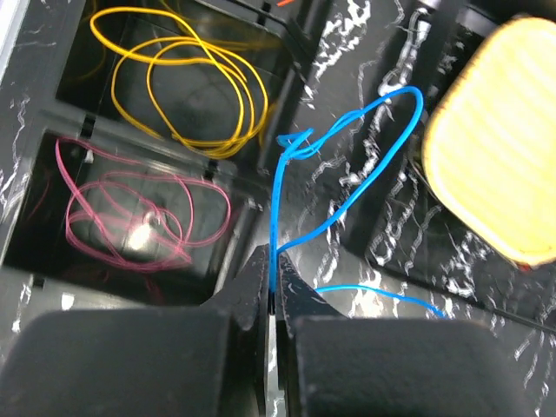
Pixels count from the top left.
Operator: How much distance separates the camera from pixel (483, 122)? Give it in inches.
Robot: 12.6
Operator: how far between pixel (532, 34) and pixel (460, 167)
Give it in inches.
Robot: 5.5
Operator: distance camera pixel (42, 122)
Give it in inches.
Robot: 9.0
